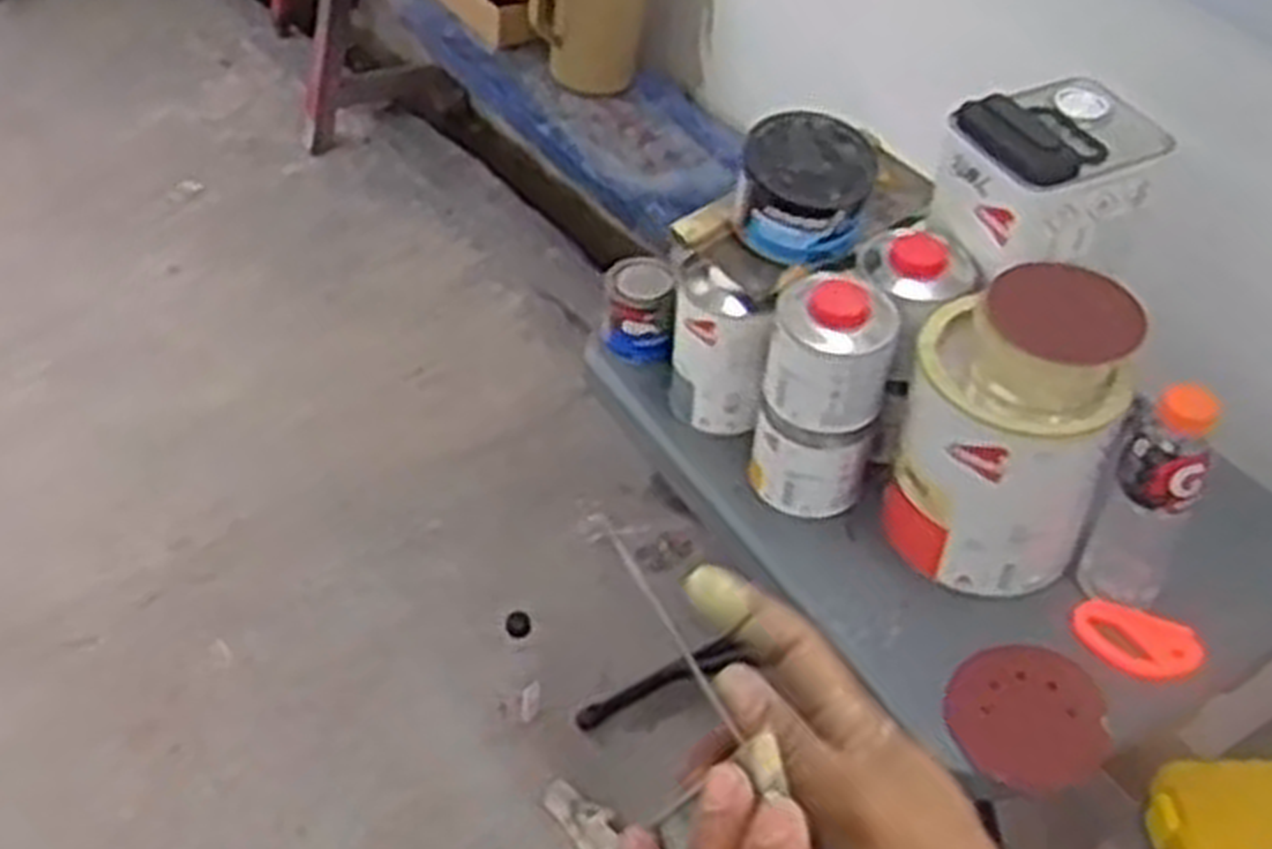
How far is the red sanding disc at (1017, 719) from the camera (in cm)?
105.8
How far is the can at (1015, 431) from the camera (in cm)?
112.6
